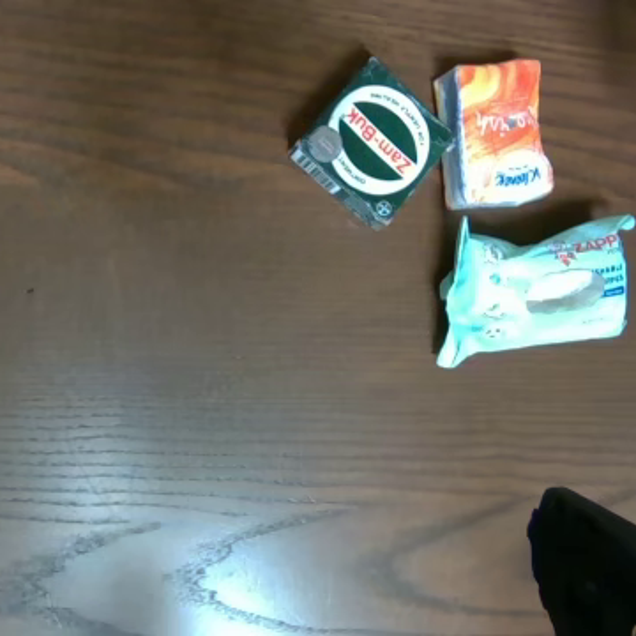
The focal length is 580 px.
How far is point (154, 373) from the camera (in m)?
0.311
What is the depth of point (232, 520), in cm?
32.2
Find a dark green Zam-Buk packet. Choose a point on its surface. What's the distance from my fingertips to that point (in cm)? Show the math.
Where the fingertips would meet: pixel (244, 522), depth ≈ 9.5 cm
Dark green Zam-Buk packet: pixel (377, 142), depth ≈ 29.7 cm
Forward = object depth - fingertip depth = 29.7 - 9.5 = 20.2 cm
Right of the fingertips ≈ 6.7 cm
Down from the fingertips ≈ -12.5 cm
Distance = sqrt(forward^2 + right^2 + down^2) = sqrt(20.2^2 + 6.7^2 + (-12.5)^2) = 24.7 cm
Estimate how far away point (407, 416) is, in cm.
33.4
